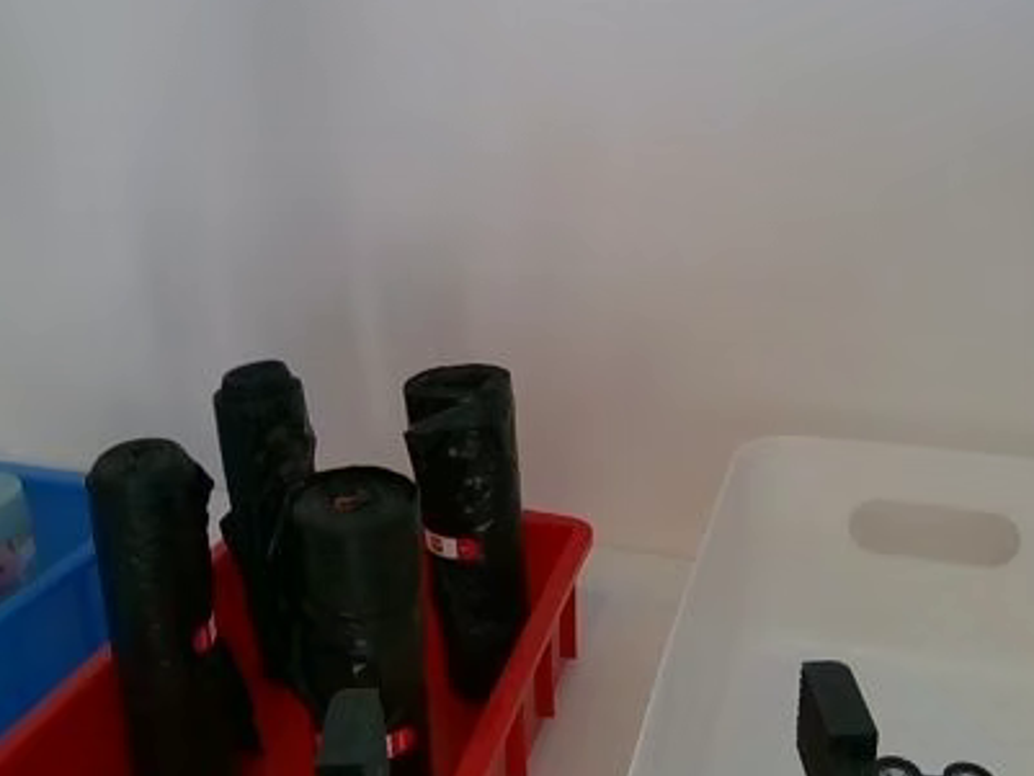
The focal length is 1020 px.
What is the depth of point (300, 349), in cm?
63.7
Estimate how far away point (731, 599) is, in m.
0.481
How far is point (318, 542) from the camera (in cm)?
33.0
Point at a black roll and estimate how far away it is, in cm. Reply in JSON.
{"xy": [186, 697], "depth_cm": 39.0}
